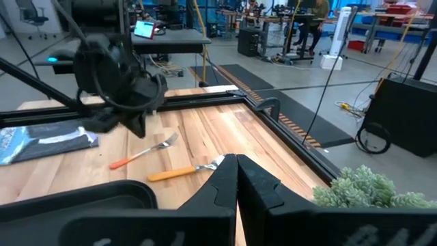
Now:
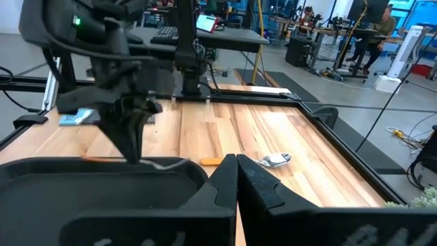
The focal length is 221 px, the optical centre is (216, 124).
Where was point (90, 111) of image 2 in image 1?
[21, 147]
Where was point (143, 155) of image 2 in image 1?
[86, 185]
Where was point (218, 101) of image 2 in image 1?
[166, 109]
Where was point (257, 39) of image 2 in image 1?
[198, 40]
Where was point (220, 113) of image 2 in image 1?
[168, 122]
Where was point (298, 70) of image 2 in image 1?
[251, 60]
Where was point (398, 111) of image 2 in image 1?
[342, 86]
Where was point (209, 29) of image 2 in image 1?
[149, 35]
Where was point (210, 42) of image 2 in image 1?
[152, 48]
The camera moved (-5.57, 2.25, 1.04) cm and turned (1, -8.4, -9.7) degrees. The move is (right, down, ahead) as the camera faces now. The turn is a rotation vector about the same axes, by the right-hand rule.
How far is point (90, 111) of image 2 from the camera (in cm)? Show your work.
In image 1: (21, 147)
Lens distortion: small
Corrected for the turn = (21, 147) rotated by (-1, 8.4, 9.7) degrees = (71, 121)
Disparity in x = 71 - 90 = -19 px
Pixels from centre = 71 - 216 = -145 px
Depth = (focal length * move right - pixels from centre * move ahead) / disparity = (221 * (-5.57) - (-145) * 1.04) / (-19) = (-1230.97 - (-150.8)) / (-19) = -1080.17 / (-19) = 56.9 cm
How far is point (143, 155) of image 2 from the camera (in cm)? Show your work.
In image 1: (86, 185)
Lens distortion: small
Corrected for the turn = (86, 185) rotated by (-1, 8.4, 9.7) degrees = (118, 166)
Disparity in x = 118 - 143 = -25 px
Pixels from centre = 118 - 216 = -98 px
Depth = (focal length * move right - pixels from centre * move ahead) / disparity = (221 * (-5.57) - (-98) * 1.04) / (-25) = (-1230.97 - (-101.92)) / (-25) = -1129.05 / (-25) = 45.2 cm
